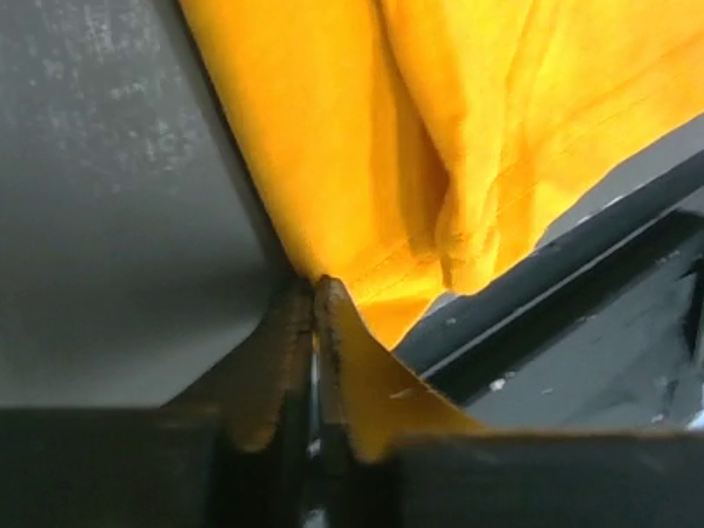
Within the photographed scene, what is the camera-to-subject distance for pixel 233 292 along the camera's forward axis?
0.140 metres

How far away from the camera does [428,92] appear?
0.140 m

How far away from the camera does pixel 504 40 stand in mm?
155

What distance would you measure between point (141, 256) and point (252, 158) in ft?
0.089

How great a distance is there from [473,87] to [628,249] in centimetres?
16.9

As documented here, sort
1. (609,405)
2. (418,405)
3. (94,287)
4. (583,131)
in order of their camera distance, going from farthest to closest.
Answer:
(609,405) → (583,131) → (94,287) → (418,405)

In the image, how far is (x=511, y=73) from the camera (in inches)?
6.34

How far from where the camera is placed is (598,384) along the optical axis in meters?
0.277

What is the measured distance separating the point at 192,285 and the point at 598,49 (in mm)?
125

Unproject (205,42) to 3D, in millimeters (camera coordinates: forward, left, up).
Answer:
(110, 25, 37)

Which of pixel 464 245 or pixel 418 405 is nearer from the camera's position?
pixel 418 405

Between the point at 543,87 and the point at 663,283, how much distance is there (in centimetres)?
15.1

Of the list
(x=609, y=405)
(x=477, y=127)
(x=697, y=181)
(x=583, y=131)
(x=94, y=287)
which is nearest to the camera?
(x=94, y=287)

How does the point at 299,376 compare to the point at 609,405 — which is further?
the point at 609,405

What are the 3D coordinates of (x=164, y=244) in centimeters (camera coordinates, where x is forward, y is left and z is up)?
(12.5, 3.5, 0.4)

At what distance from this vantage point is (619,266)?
277mm

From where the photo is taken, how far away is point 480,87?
0.146 m

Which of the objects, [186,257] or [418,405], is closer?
[418,405]

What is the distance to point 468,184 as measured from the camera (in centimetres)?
15.0

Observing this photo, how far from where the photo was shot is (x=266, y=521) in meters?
0.057

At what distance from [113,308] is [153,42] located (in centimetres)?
4.8

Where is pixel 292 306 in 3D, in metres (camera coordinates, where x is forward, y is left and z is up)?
(0.122, 0.011, -0.007)
